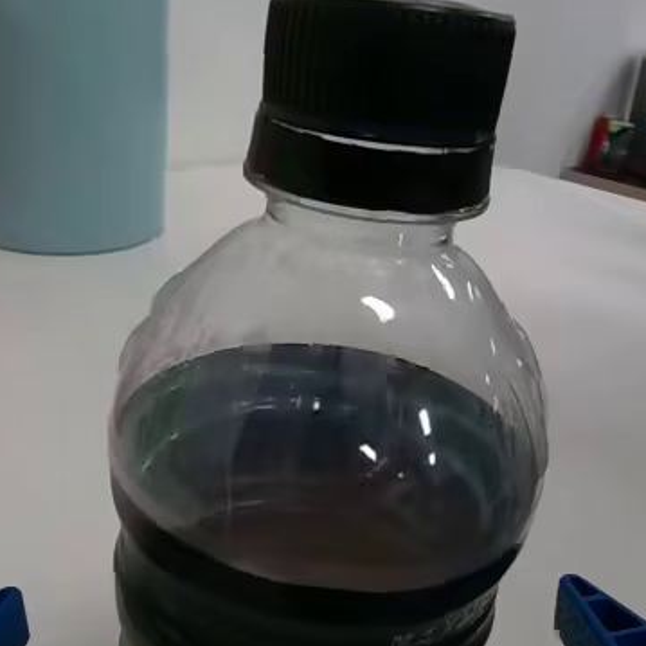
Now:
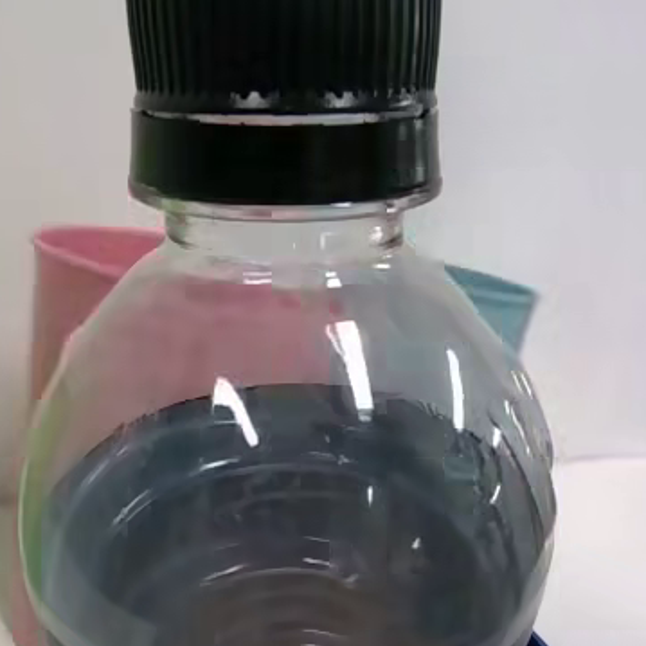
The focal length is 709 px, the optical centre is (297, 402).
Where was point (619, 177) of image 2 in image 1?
out of view
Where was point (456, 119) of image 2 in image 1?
out of view
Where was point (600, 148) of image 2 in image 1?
out of view
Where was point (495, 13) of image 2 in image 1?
out of view
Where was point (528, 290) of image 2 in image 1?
out of view
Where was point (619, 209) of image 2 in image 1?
out of view
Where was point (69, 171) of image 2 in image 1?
out of view
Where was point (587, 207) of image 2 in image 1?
out of view
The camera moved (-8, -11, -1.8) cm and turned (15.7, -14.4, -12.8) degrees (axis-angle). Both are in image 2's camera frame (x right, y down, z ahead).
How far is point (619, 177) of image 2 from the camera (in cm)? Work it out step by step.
Same point in image 1: out of view, so can't triangulate
Depth by eye ≈ 70.9 cm
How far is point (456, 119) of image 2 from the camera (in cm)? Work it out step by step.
Same point in image 1: out of view, so can't triangulate
Depth by eye ≈ 59.1 cm
